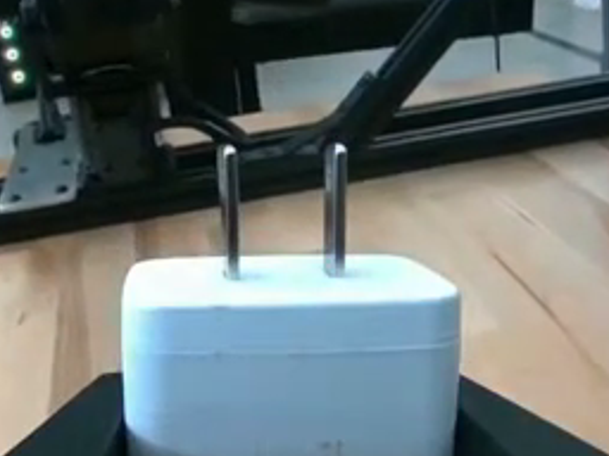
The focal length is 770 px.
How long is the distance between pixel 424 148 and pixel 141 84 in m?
0.182

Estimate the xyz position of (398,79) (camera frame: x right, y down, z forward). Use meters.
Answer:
(0.055, -0.090, 0.482)

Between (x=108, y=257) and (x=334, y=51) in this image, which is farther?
(x=334, y=51)

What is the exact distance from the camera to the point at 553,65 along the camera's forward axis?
64.0 cm

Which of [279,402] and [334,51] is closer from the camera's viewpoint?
[279,402]

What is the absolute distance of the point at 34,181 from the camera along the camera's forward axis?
48.6 cm

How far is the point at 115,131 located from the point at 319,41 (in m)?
0.332

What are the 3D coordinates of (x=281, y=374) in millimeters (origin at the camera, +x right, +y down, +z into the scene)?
(-3, 15, 80)

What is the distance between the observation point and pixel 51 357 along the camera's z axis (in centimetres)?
34.5

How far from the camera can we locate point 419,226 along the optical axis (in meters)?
0.435

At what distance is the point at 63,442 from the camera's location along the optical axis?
77 mm

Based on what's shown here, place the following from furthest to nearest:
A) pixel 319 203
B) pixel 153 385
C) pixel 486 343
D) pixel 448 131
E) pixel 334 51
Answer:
pixel 334 51
pixel 448 131
pixel 319 203
pixel 486 343
pixel 153 385

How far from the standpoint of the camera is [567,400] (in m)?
0.297

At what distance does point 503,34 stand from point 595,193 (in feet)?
1.230

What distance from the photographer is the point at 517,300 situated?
1.183 feet

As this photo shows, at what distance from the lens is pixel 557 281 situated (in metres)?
0.373

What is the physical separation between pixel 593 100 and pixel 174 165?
0.284m

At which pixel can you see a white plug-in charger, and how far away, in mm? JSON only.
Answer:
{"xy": [286, 454], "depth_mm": 80}
